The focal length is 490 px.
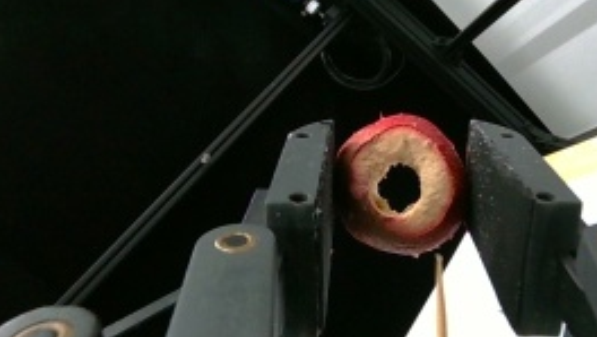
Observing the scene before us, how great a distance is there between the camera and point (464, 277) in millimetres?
560

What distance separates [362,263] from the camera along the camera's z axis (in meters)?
1.532

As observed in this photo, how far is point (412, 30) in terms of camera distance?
1.611m

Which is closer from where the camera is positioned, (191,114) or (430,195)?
(430,195)

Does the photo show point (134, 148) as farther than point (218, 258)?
Yes

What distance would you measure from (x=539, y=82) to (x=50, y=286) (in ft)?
5.782

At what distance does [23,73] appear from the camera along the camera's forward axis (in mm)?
1374

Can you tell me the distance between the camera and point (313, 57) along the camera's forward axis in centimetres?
164.1

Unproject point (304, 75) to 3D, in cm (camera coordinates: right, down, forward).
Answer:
(2.4, -30.9, 163.3)

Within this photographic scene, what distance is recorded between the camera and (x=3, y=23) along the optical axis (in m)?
1.375

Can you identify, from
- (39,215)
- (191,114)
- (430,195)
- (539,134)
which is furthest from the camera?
(539,134)

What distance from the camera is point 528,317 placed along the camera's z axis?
0.254 ft

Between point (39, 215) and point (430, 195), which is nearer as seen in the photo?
point (430, 195)

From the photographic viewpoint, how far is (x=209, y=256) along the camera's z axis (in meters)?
0.071

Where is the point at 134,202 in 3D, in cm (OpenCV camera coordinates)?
(-43.5, 8.9, 140.3)

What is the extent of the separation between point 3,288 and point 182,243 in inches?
16.14

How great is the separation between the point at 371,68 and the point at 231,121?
0.550 meters

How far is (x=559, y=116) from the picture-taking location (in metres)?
1.877

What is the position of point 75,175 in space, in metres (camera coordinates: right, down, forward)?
(-0.576, 0.015, 1.376)

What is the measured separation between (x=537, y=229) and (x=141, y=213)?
4.625 ft

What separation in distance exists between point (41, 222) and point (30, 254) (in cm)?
7.9

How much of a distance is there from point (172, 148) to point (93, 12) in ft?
1.460

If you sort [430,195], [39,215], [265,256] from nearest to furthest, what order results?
[265,256] < [430,195] < [39,215]
